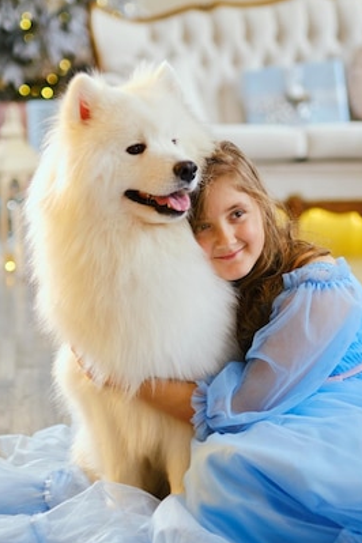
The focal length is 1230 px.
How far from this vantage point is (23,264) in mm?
5321

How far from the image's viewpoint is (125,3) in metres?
6.52

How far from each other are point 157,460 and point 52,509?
0.67 feet

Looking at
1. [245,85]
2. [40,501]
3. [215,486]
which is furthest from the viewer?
[245,85]

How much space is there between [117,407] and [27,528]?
0.26 metres

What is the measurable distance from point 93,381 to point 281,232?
0.44 metres

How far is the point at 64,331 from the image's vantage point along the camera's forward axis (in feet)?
7.01

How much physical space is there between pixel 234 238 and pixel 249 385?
0.84 feet

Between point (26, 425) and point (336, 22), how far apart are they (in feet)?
12.5

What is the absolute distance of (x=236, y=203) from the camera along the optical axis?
2122mm

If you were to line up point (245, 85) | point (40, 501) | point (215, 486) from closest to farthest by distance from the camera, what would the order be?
1. point (215, 486)
2. point (40, 501)
3. point (245, 85)

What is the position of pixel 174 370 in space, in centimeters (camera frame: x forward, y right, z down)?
(207, -1, 17)

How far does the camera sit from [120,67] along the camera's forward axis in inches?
237

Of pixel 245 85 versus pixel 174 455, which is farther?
pixel 245 85

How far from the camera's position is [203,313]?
2.07m

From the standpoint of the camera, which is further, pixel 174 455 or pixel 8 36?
pixel 8 36

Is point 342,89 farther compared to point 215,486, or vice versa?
point 342,89

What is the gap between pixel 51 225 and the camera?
6.74 ft

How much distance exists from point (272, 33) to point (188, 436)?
14.4ft

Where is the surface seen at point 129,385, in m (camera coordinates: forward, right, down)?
(2.08, -0.09, 0.19)

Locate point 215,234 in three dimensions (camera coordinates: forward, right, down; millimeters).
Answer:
(2119, 60, -63)

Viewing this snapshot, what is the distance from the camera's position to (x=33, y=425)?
3.04 metres

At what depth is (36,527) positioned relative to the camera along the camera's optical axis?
2131mm
